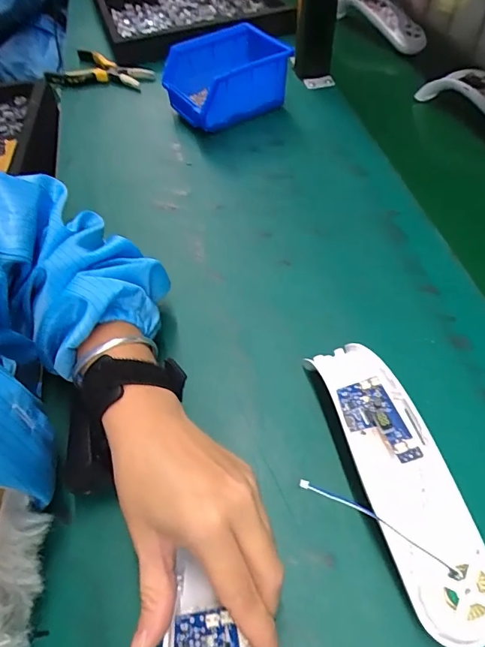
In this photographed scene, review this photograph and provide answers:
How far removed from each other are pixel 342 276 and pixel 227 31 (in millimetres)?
393

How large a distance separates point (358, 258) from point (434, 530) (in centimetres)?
25.0

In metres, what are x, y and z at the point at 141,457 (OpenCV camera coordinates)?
(-0.055, 0.072, 0.239)

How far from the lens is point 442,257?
430 millimetres

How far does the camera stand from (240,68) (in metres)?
0.51

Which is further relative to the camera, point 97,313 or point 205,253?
point 205,253

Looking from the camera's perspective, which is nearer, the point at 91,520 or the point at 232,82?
the point at 91,520

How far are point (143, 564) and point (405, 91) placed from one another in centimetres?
76.9

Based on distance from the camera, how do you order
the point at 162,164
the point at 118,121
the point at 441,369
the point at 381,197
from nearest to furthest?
the point at 441,369, the point at 381,197, the point at 162,164, the point at 118,121

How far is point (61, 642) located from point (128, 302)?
0.21 metres

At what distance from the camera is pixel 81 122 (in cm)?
59.3

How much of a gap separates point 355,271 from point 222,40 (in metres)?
0.37

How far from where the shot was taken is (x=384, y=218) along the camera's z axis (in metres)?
0.46

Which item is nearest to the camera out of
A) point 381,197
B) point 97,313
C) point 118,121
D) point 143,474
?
point 143,474

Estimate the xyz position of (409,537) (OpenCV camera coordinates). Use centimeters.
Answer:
(9.5, 12.1, 25.1)

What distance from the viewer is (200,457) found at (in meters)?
0.24

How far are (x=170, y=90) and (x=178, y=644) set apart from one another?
0.56 meters

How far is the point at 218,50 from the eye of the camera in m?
0.55

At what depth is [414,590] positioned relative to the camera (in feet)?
0.82

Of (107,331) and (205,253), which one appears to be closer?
(107,331)

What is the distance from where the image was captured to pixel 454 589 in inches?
9.56

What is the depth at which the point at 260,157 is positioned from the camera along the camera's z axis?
53.0cm

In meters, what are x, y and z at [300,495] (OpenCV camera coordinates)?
(0.040, 0.117, 0.302)
